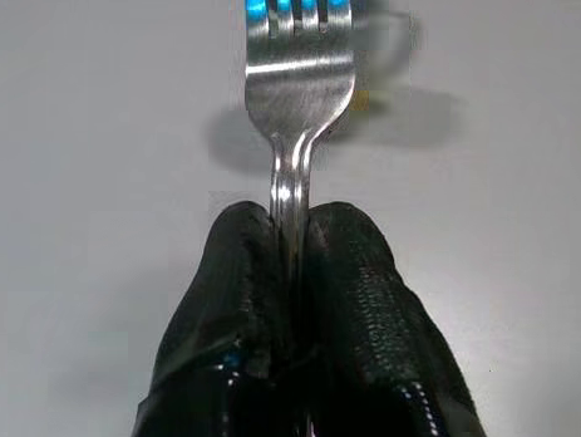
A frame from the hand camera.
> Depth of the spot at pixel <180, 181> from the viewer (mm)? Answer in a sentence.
The distance between the lens and the spot at pixel <180, 181> is 310 mm.
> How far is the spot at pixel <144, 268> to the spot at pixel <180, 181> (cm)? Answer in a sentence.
As the crow flies, the spot at pixel <144, 268> to the spot at pixel <180, 181> is 7.1 cm.
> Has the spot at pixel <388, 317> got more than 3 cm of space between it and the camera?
Yes.
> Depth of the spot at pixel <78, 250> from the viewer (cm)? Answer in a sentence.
The range from the camera to the spot at pixel <78, 250> is 26.2 cm.
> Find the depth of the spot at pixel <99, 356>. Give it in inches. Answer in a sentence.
The spot at pixel <99, 356> lies at roughly 8.8 in from the camera.
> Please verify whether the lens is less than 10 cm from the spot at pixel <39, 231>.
No.
